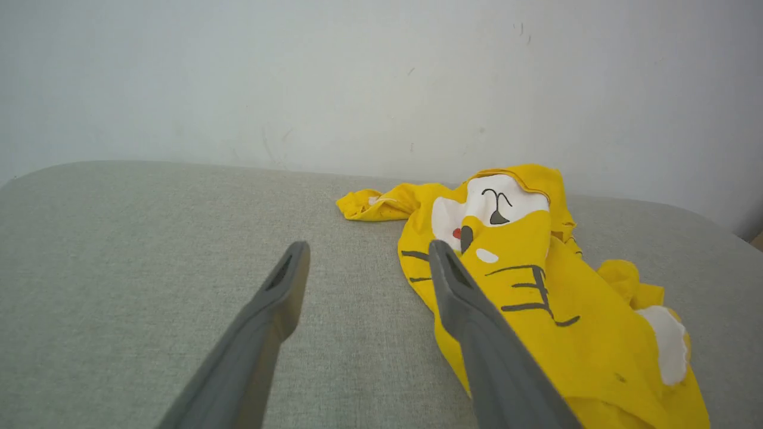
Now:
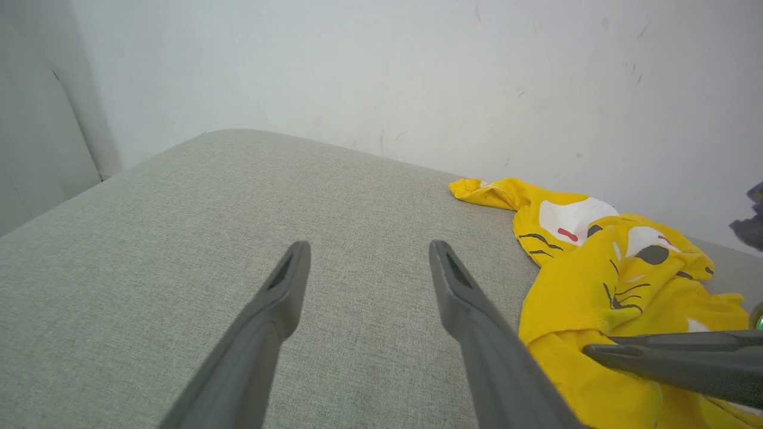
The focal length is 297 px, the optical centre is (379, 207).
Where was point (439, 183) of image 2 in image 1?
[327, 199]
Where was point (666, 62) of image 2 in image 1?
[553, 21]
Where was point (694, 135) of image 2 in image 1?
[586, 94]
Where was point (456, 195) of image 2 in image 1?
[346, 216]
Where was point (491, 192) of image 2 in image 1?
[385, 206]
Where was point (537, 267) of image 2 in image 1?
hidden
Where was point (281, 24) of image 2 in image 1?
[93, 14]
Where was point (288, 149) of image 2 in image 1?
[118, 187]
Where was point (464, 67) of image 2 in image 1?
[341, 47]
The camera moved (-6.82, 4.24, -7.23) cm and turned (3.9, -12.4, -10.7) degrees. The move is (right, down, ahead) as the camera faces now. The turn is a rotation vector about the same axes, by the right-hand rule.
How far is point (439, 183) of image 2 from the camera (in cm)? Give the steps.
In image 1: (327, 199)
Lens distortion: small
Without the rotation = (327, 199) rotated by (-3.9, 12.4, 10.7) degrees = (392, 216)
Parallax in x = 392 - 439 = -47 px
Pixels from centre = 392 - 379 = 13 px
Depth = (focal length * move right - pixels from centre * move ahead) / parallax = (297 * (-6.82) - 13 * (-7.23)) / (-47) = (-2025.54 - (-93.99)) / (-47) = -1931.55 / (-47) = 41.1 cm
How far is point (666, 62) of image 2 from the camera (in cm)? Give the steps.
In image 1: (553, 21)
Lens distortion: too large to triangulate
Estimated depth ≈ 46.0 cm
